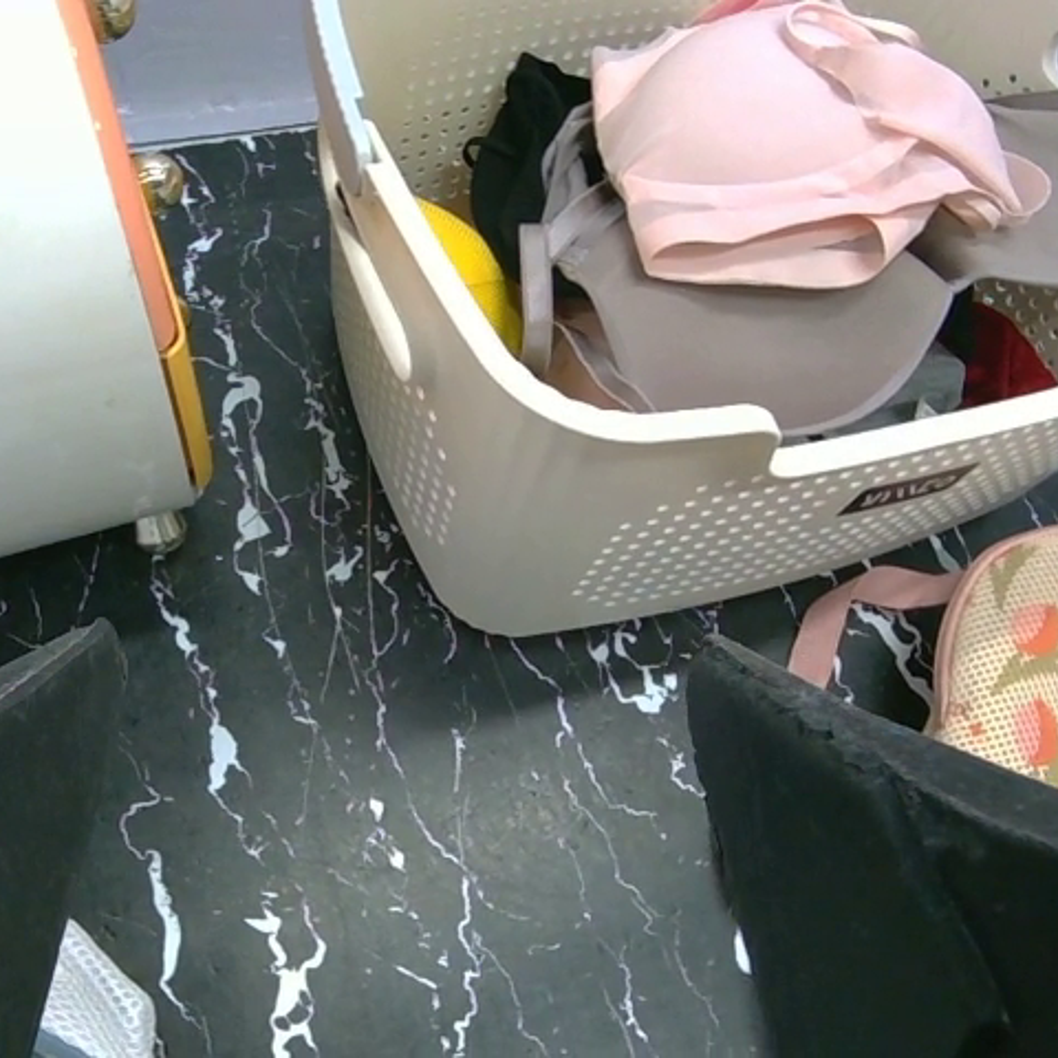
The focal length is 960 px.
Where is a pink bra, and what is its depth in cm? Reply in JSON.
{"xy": [796, 137], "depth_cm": 36.2}
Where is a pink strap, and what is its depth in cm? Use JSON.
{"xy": [900, 589], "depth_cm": 46.0}
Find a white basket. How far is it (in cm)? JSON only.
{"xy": [589, 516], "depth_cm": 31.5}
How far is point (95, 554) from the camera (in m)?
0.431
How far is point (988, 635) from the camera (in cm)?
40.2
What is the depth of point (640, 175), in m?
0.371
